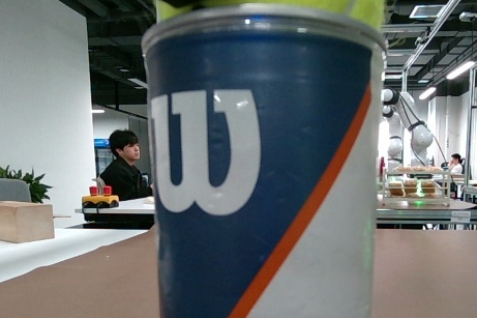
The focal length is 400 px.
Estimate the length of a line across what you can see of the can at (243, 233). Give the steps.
Actual span ≈ 5.9 cm
Endpoints: (157, 233), (373, 233)
Apparent span = 373 - 157 = 216 px
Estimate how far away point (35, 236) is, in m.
1.042
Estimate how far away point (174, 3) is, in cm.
9.3
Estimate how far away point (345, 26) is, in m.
0.094
